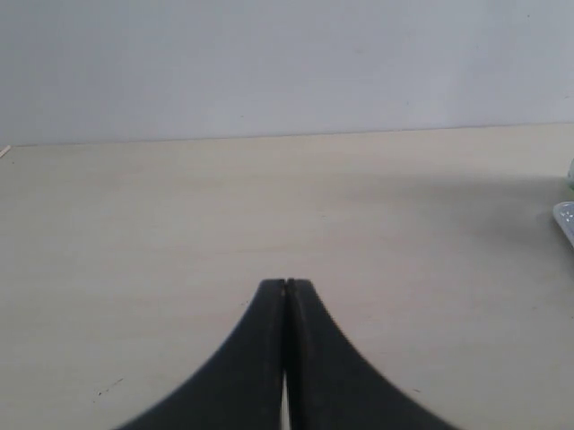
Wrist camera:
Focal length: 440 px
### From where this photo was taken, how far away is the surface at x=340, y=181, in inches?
Around 21.6 in.

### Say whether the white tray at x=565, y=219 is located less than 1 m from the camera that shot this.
Yes.

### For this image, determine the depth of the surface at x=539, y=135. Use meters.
Around 0.659 m.

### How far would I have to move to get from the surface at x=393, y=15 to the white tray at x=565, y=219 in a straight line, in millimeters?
Around 325 mm.

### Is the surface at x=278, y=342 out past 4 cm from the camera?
Yes.

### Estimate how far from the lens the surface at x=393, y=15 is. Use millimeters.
Around 584 mm.

